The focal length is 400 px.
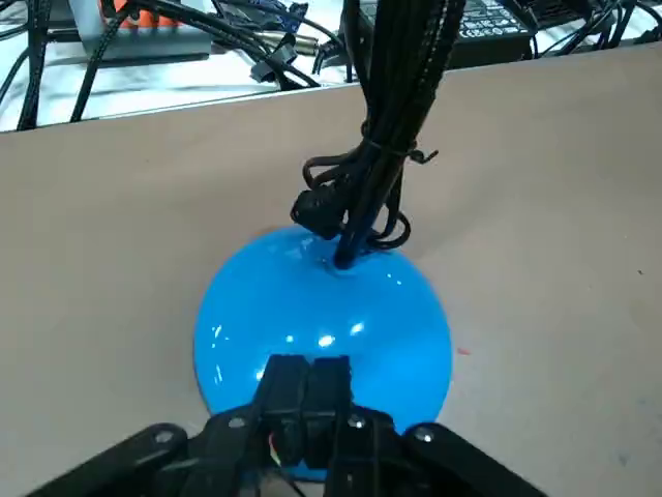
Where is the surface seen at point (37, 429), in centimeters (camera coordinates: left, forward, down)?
(13.2, 17.6, 7.8)

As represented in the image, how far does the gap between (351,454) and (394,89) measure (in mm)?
106

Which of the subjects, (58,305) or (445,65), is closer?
(445,65)

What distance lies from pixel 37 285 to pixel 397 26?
213 mm

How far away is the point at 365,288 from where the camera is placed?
23.0 cm

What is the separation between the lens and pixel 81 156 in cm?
25.2

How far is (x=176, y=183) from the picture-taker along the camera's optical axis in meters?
0.256

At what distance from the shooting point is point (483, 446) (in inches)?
8.23

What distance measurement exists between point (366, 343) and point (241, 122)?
185 millimetres

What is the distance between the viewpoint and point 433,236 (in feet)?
0.901

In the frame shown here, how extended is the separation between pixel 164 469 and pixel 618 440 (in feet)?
0.814

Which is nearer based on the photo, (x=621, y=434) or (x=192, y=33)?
(x=621, y=434)

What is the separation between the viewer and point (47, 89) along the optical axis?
0.283 m

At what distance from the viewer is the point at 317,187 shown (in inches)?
7.75

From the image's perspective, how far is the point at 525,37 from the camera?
40.4cm

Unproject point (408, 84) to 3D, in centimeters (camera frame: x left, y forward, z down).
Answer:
(-2.3, 12.6, -5.3)

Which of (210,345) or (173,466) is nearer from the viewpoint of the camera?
(173,466)
